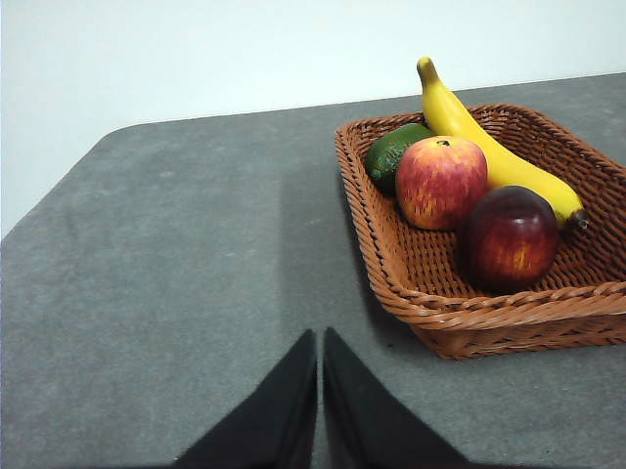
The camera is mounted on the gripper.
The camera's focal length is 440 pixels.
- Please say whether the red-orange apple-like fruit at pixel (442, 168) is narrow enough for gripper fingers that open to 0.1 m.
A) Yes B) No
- A) Yes
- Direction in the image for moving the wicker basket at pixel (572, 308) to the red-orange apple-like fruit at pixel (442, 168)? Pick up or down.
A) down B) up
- B) up
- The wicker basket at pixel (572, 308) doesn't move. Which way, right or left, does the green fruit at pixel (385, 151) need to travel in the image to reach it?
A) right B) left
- A) right
